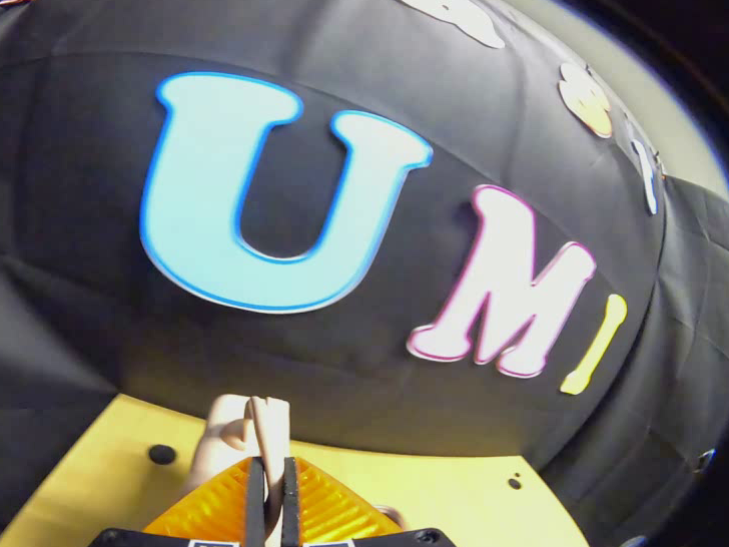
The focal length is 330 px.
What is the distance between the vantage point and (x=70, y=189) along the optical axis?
26.9 centimetres

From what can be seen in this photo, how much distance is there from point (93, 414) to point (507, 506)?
1.027m

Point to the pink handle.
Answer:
(246, 431)

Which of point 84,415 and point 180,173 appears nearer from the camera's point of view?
point 180,173

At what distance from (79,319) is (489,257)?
0.627m

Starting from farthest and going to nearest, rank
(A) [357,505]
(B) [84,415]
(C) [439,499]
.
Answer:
1. (C) [439,499]
2. (B) [84,415]
3. (A) [357,505]

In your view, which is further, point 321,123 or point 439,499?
point 439,499

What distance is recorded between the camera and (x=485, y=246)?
46.1 centimetres

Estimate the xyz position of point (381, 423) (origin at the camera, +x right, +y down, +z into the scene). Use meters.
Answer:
(0.045, 0.317, 0.559)

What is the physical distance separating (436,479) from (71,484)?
0.754 metres

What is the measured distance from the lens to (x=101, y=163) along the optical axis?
272 mm

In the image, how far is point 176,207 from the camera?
32.0 cm

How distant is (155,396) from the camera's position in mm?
451

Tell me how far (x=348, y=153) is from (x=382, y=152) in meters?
0.042

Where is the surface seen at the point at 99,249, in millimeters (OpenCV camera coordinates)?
(-330, -47, 312)

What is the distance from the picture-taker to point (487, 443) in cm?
68.6

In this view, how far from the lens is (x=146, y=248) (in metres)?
0.330

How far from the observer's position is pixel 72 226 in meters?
0.287
